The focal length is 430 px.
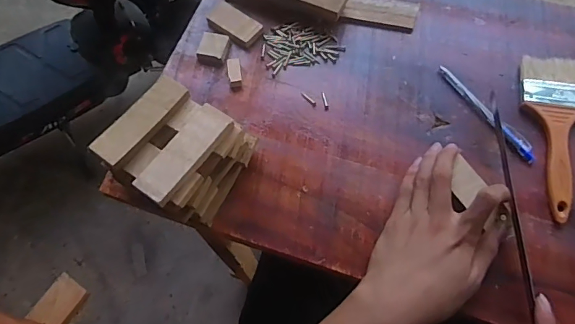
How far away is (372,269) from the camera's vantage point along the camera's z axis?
0.391 m

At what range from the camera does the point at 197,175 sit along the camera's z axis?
0.385 meters

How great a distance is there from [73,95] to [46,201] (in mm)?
390

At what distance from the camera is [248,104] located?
0.493 meters

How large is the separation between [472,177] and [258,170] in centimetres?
21.7

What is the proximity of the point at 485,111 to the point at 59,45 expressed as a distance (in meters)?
1.273

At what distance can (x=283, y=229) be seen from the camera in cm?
43.1

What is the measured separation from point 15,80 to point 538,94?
1.365m

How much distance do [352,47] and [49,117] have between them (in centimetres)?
112.7

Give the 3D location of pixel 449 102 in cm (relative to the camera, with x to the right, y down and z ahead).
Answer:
(17.9, -6.5, 47.9)

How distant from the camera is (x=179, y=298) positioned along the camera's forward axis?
131.4 centimetres

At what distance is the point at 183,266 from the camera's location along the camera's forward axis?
52.42 inches

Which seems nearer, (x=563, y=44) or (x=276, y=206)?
(x=276, y=206)

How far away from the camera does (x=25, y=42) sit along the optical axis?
1325mm

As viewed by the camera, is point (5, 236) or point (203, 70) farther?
point (5, 236)

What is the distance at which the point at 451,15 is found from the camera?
0.531 meters

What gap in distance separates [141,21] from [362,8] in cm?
98.8

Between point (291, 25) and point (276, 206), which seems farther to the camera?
point (291, 25)

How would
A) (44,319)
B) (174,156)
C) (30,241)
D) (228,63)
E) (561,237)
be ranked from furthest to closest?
(30,241) → (44,319) → (228,63) → (561,237) → (174,156)

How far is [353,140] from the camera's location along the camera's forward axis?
46.8 centimetres

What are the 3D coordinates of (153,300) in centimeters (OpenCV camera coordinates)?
(-40.8, 42.3, 132.0)

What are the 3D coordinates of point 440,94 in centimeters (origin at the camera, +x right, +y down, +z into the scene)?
(17.1, -7.6, 48.5)

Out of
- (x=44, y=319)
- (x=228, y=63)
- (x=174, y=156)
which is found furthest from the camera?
(x=44, y=319)
